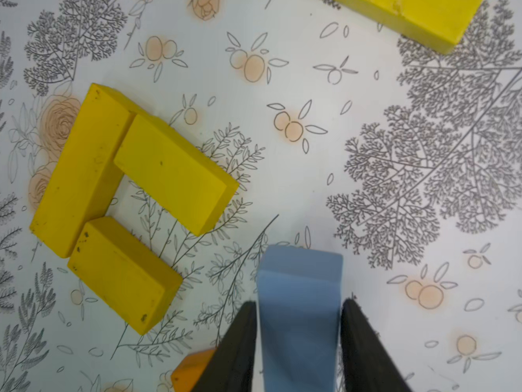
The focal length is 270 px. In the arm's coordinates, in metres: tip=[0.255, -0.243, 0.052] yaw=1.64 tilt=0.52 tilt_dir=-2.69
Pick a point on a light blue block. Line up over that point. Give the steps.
Light blue block: pixel (299, 280)
Spot straight below the gripper: (294, 313)
Offset right in the picture: about 0.005 m
Offset up in the picture: about 0.017 m
Picture right, in the arm's axes = (cos(yaw), sin(yaw)) = (cos(1.64), sin(1.64)) = (-0.069, 0.998)
Picture up, in the arm's axes = (-sin(yaw), cos(yaw)) = (-0.998, -0.069)
Move = offset right * picture right + offset up * picture up = 0.005 * (-0.069, 0.998) + 0.017 * (-0.998, -0.069) = (-0.017, 0.004) m
New position = tip + move = (0.255, -0.243) + (-0.017, 0.004) = (0.238, -0.239) m
Length of the move = sqrt((-0.017)^2 + 0.004^2) = 0.017 m
Lined up before the move (within 0.02 m)? 0.017 < 0.02, so yes
